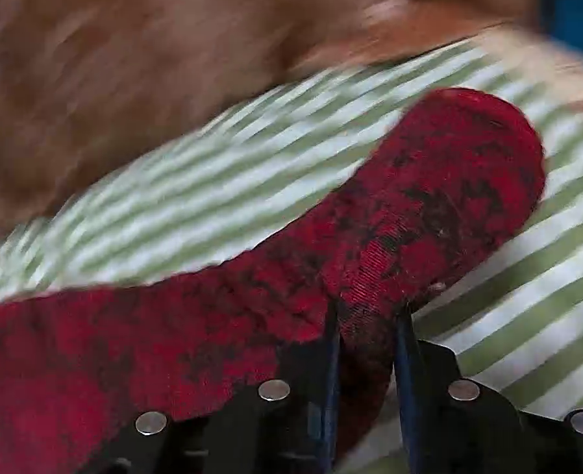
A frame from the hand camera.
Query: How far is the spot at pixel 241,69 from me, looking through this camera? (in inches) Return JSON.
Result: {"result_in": 13.0}
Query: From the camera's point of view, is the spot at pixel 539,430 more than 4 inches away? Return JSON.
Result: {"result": false}
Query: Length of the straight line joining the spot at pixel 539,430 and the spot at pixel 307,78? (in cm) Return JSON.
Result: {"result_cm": 35.4}
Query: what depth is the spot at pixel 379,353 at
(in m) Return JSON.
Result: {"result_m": 0.116}
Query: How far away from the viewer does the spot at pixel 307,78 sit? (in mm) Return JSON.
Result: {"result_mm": 359}
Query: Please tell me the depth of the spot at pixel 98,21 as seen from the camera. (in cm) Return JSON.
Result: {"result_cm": 26.0}
